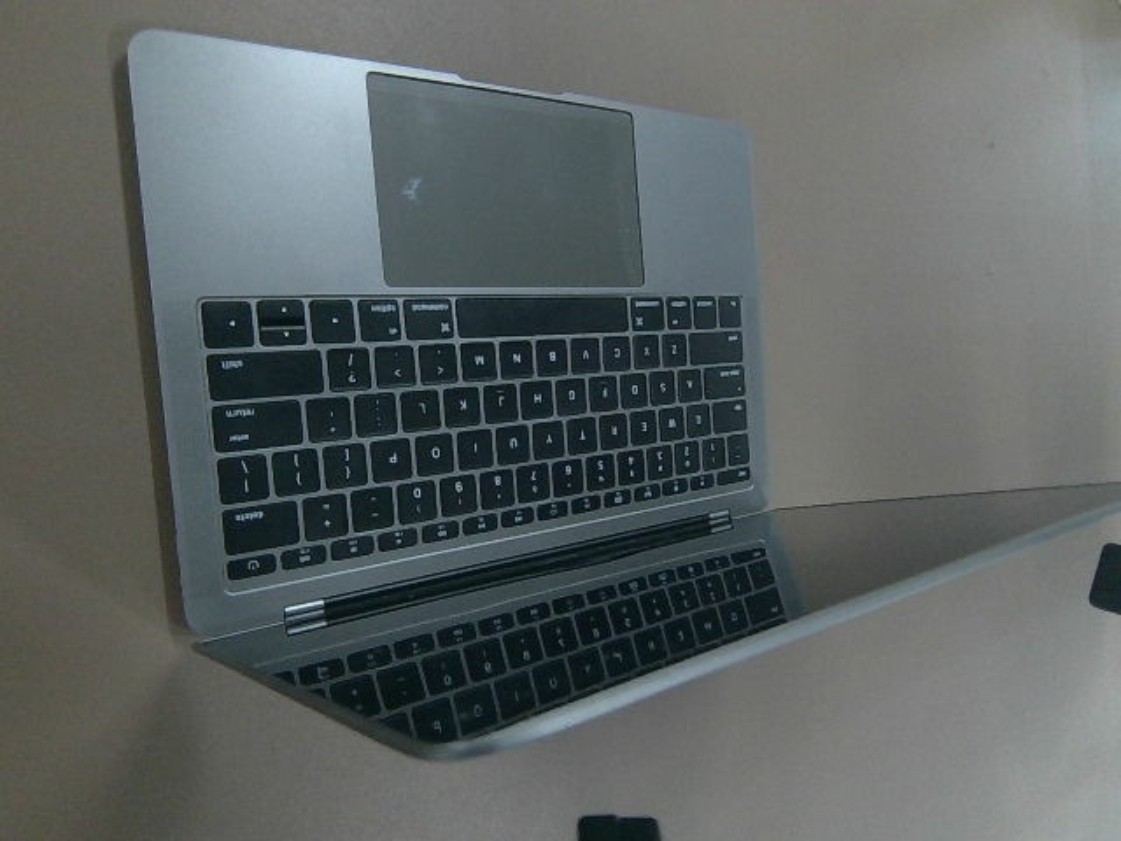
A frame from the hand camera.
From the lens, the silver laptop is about 34.4 centimeters away.
